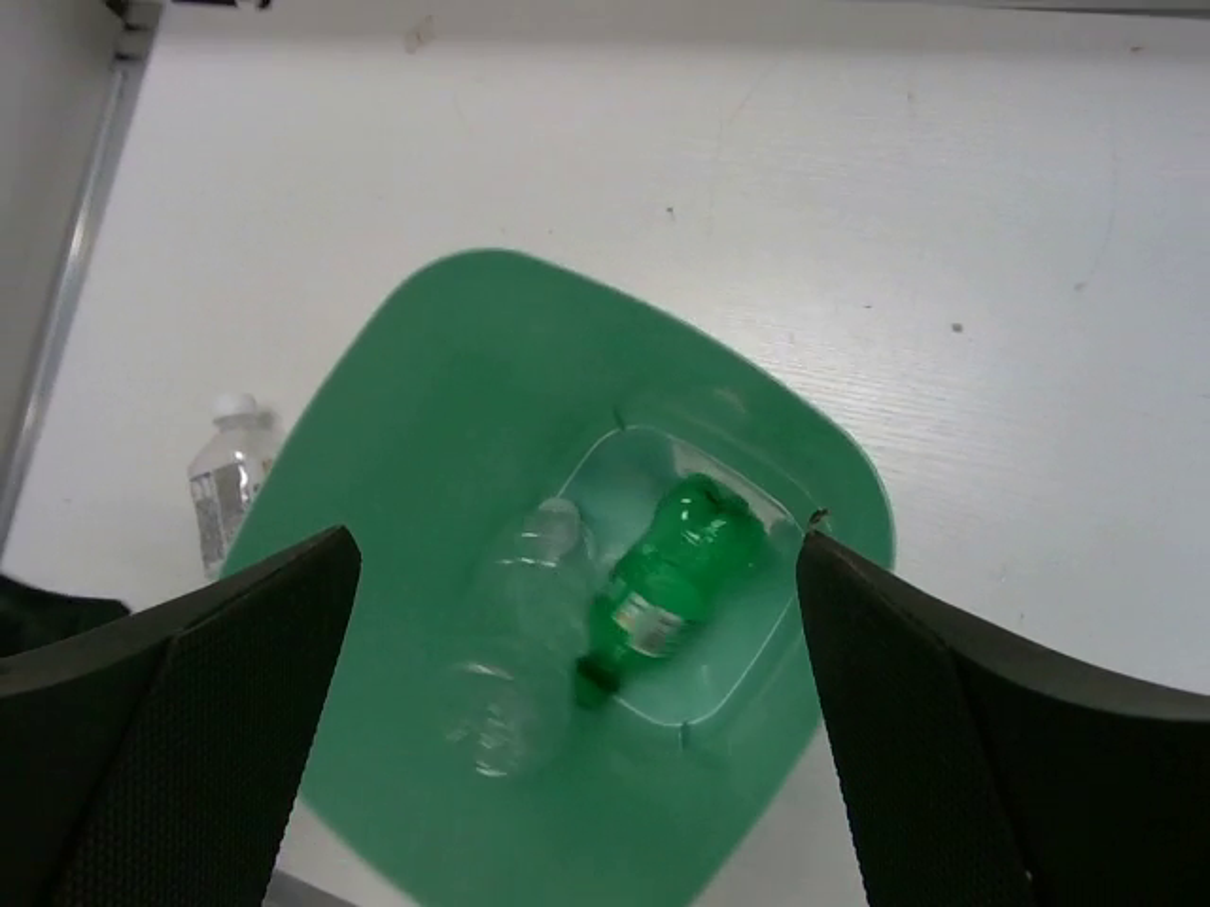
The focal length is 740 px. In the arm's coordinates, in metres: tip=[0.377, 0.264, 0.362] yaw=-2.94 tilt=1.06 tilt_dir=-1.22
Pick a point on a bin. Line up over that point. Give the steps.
Bin: at (435, 376)
Where the gripper would land: (723, 570)
Gap right in the image ≈ -0.103 m
Gap up in the image ≈ 0.077 m
Image right, in the arm's axes = (cos(yaw), sin(yaw)) = (cos(-2.94), sin(-2.94)) = (-0.980, -0.200)
Image up, in the arm's axes = (-sin(yaw), cos(yaw)) = (0.200, -0.980)
Move = gap right × image right + gap up × image up = -0.103 × (-0.980, -0.200) + 0.077 × (0.200, -0.980) = (0.116, -0.055) m
Goal = tip + move = (0.377, 0.264) + (0.116, -0.055) = (0.493, 0.209) m
Length of the move = √(0.116² + (-0.055)²) = 0.128 m
Lined up already (within 0.02 m)? 0.128 ≥ 0.02, so no
